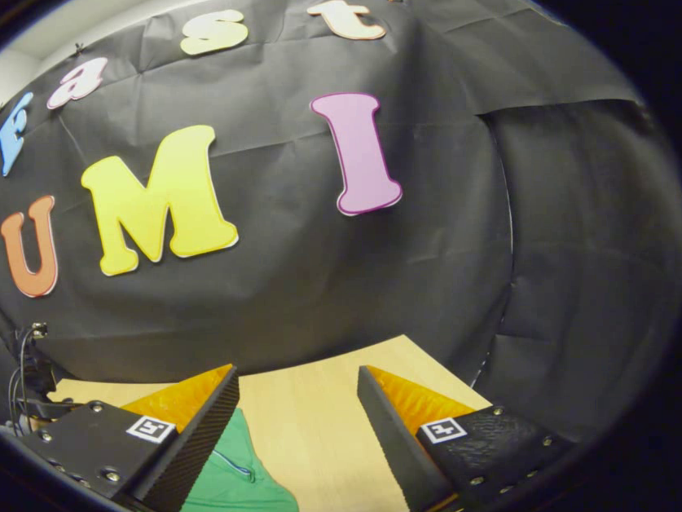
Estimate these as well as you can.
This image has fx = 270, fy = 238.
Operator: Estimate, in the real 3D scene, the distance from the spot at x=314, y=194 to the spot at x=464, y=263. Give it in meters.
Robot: approx 0.434 m
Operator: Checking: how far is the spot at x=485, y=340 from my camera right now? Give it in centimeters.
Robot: It's about 73.0 cm away.
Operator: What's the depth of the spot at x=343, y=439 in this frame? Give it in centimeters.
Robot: Around 33.6 cm.
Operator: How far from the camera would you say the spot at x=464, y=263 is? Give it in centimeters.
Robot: 64.1 cm or so.
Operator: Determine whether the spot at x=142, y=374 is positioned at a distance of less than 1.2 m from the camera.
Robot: Yes.
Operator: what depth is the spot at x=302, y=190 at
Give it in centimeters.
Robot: Approximately 52.0 cm.
